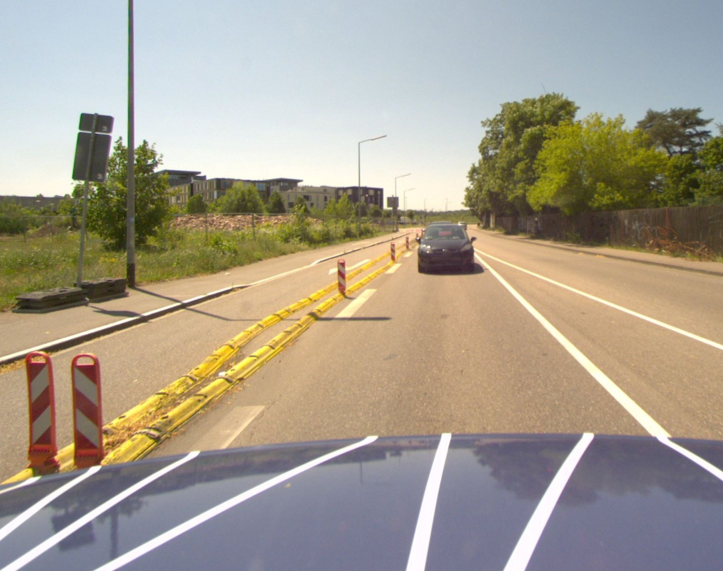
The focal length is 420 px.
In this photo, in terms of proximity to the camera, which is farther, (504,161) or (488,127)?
(488,127)

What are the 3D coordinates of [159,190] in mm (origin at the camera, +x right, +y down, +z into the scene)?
(-9340, -4719, 22197)

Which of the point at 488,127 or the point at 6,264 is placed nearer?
the point at 6,264

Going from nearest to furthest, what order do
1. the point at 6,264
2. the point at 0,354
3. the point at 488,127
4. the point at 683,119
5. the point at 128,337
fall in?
the point at 0,354 → the point at 128,337 → the point at 6,264 → the point at 488,127 → the point at 683,119

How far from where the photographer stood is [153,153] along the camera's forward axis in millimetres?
21675

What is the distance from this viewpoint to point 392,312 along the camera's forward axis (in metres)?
7.85

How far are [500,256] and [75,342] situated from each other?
15.0m

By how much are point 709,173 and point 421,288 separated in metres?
58.2

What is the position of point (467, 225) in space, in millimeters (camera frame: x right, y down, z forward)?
(18759, -10244, 69991)

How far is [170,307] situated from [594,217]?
22860mm

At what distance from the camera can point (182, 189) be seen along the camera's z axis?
2237 cm

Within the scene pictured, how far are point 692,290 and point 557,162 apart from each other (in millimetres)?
17270

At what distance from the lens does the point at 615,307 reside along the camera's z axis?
719cm

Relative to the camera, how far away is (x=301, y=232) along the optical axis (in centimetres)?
2459

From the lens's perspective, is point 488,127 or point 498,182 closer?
point 498,182

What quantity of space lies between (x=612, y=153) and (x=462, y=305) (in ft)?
71.1

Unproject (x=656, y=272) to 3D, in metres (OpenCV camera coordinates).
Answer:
(9.52, -0.30, 11.99)

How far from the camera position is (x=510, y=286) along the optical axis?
962cm

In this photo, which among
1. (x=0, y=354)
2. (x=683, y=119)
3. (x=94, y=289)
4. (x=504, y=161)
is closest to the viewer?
(x=0, y=354)

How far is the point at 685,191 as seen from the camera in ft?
162

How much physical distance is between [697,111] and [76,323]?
81431 millimetres

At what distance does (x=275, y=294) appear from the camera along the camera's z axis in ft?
34.8

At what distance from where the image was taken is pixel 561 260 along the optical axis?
1608 centimetres
